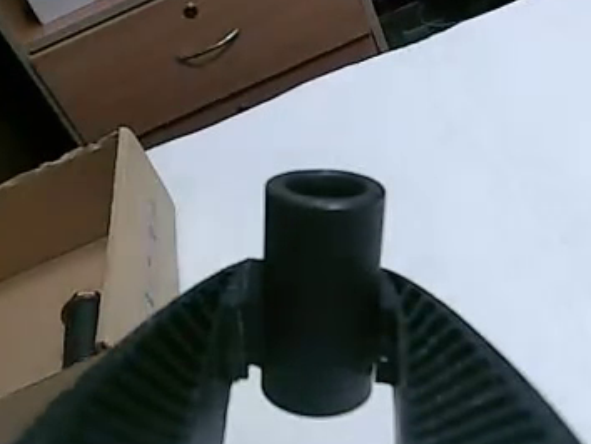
Now determine: pixel <538, 211> or the curved metal handle near <207, 52>, which is farther from the camera? Answer: Of the pair pixel <538, 211> and the curved metal handle near <207, 52>, the one farther out is the curved metal handle near <207, 52>.
For this image, determine the depth of pixel <349, 254>. Answer: Looking through the camera, pixel <349, 254> is about 0.123 m away.
Compute the depth of the drawer near <279, 17> in camera coordinates. Answer: The photo places the drawer near <279, 17> at a depth of 1.163 m.
Compute the depth of pixel <266, 97> in camera coordinates. Answer: Looking through the camera, pixel <266, 97> is about 1.249 m away.
Let me know the depth of pixel <523, 182>. Answer: The distance between the camera and pixel <523, 182> comes out to 0.311 m.
Looking from the camera, how much further away is pixel <70, 363> than pixel <141, 331>? Answer: The depth offset of pixel <70, 363> relative to pixel <141, 331> is 0.197 m.
dist the drawer near <279, 17> to the curved metal handle near <207, 52>? Answer: The distance separating the drawer near <279, 17> and the curved metal handle near <207, 52> is roughly 0.126 m.
distance from camera to pixel <151, 27>? Answer: From the viewpoint of this photo, pixel <151, 27> is 1.149 m away.
